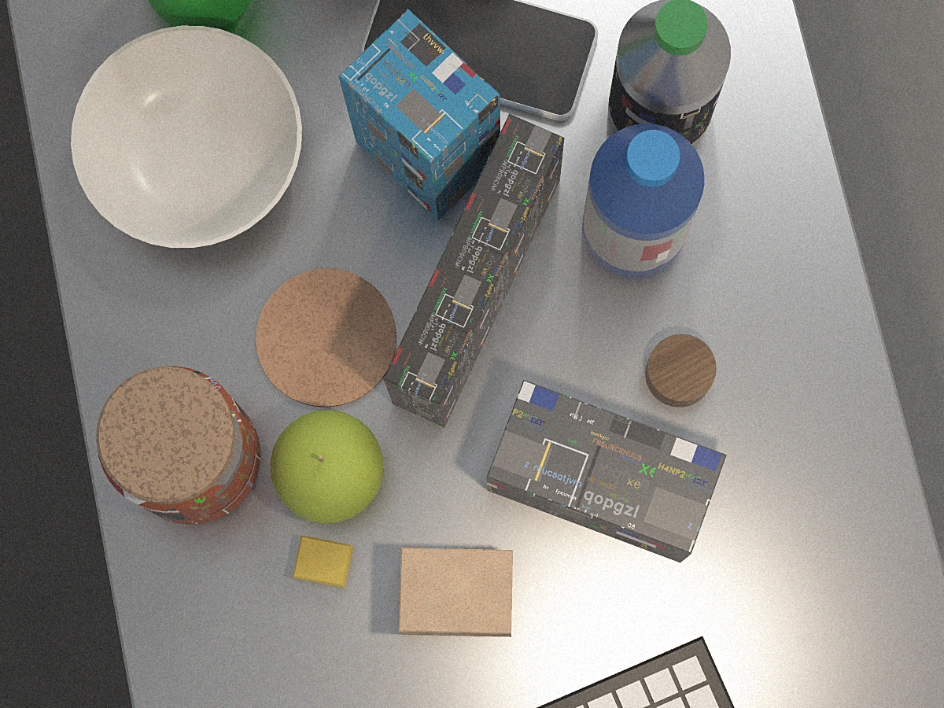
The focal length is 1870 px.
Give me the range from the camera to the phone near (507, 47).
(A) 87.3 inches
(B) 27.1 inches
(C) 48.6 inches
C
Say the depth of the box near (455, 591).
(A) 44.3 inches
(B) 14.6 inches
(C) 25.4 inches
A
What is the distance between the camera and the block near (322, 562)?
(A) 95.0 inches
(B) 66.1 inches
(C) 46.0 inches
C
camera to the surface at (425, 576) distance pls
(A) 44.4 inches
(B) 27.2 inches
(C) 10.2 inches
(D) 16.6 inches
A
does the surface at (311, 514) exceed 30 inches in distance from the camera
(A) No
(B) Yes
B
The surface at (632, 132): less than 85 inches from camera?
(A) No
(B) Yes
B
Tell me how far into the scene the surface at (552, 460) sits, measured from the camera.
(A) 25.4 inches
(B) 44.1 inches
B
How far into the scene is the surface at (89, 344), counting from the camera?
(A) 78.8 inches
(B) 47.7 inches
B
